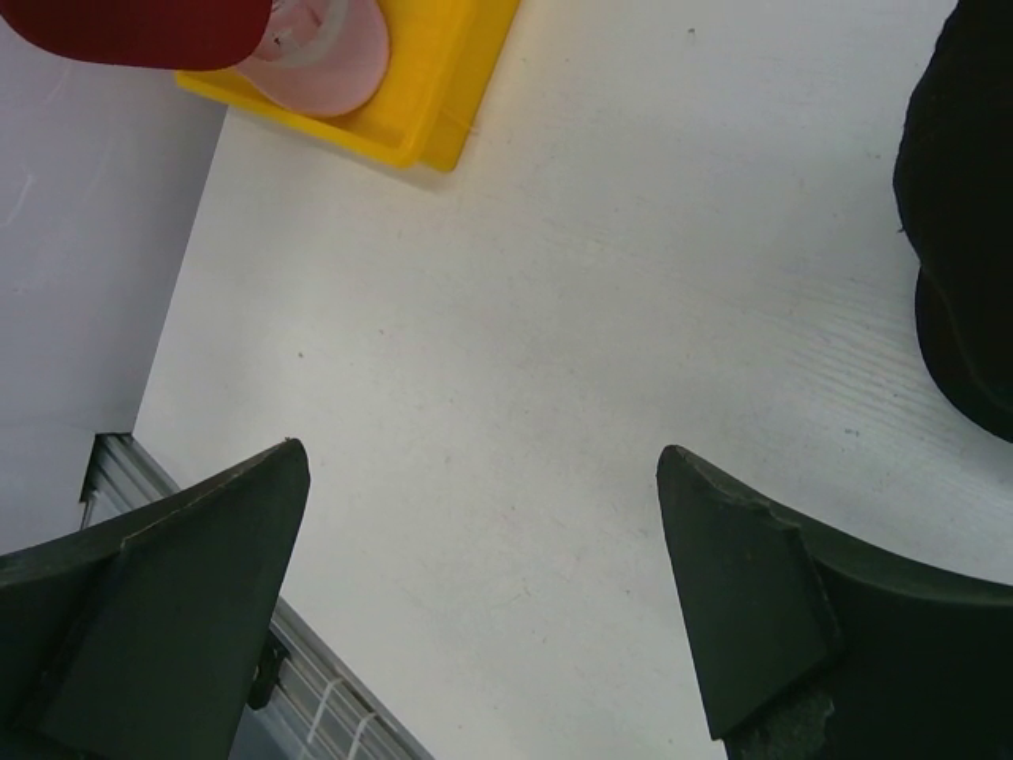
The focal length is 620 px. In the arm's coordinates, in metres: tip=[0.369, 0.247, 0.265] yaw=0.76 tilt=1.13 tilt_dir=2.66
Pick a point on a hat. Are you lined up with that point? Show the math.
Hat: pixel (198, 35)
Where the gripper would land, going straight down: (740, 470)
Gap right in the image ≈ -0.294 m
Gap up in the image ≈ 0.285 m
Image right, in the arm's axes = (cos(yaw), sin(yaw)) = (cos(0.76), sin(0.76)) = (0.725, 0.689)
Image up, in the arm's axes = (-sin(yaw), cos(yaw)) = (-0.689, 0.725)
Move = gap right × image right + gap up × image up = -0.294 × (0.725, 0.689) + 0.285 × (-0.689, 0.725) = (-0.410, 0.004) m
Target = tip + move = (0.369, 0.247) + (-0.410, 0.004) = (-0.041, 0.251) m
Length of the move = √((-0.410)² + 0.004²) = 0.410 m
Lined up (within 0.02 m)? 0.410 ≥ 0.02, so no
